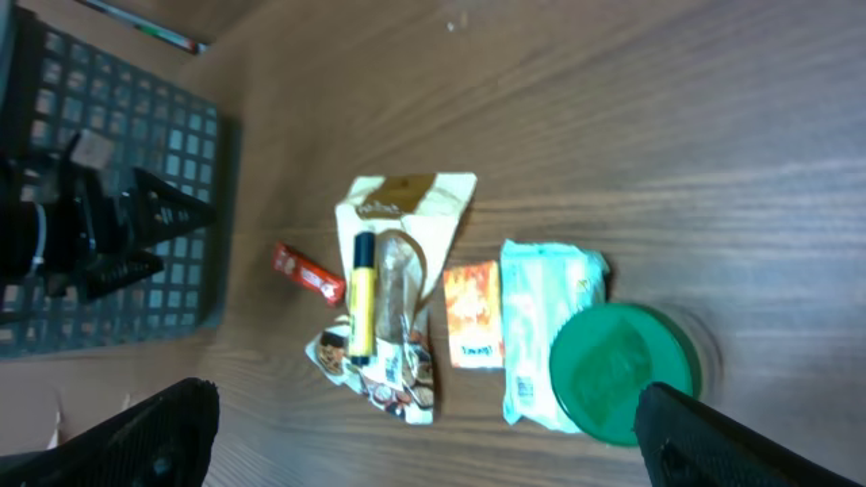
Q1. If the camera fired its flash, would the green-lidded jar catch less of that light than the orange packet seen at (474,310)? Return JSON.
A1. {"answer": "no"}

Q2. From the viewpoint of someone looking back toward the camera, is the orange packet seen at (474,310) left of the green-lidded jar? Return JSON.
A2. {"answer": "no"}

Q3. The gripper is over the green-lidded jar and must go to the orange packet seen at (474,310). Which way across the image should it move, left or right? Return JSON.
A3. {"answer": "left"}

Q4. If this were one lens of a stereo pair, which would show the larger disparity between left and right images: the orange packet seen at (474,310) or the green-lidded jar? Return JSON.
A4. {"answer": "the green-lidded jar"}

